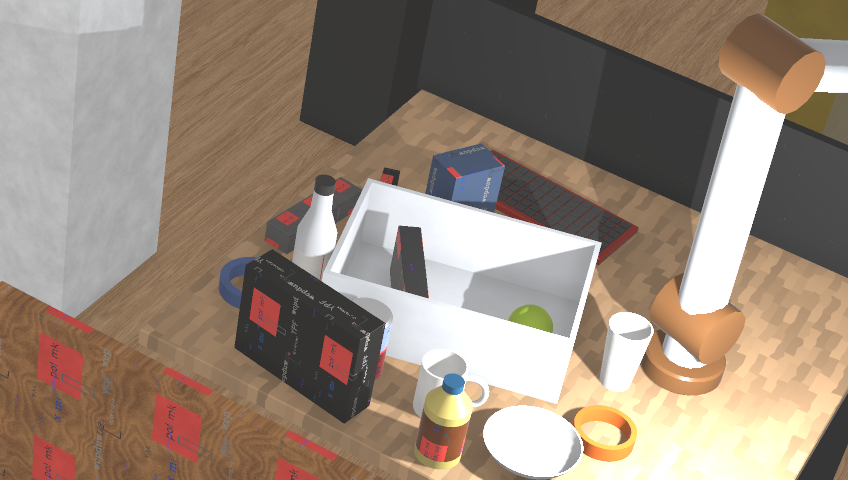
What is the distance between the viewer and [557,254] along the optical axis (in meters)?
2.938

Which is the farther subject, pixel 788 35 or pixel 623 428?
pixel 623 428

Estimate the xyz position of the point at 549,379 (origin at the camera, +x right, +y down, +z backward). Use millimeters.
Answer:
(185, 205, -2757)

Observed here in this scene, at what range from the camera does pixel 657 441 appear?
108.31 inches

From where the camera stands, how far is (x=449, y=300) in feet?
9.606

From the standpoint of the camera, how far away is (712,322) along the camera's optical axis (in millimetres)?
2764

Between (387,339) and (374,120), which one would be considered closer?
(387,339)

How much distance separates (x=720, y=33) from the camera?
5.390m

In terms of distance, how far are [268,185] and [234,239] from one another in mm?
234

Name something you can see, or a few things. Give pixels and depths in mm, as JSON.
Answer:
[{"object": "bottle", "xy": [444, 424], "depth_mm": 2577}, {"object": "box", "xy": [309, 335], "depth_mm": 2639}]

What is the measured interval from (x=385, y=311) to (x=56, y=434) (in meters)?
0.530

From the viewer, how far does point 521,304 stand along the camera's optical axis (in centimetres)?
295.0

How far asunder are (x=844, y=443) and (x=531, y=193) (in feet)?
2.395

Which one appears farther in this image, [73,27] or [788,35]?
[73,27]

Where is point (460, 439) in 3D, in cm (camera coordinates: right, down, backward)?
(5.1, 27.8, -260.7)

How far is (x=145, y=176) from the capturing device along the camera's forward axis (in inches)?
156.25

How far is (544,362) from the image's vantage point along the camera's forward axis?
107.92 inches

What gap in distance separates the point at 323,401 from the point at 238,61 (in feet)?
7.568
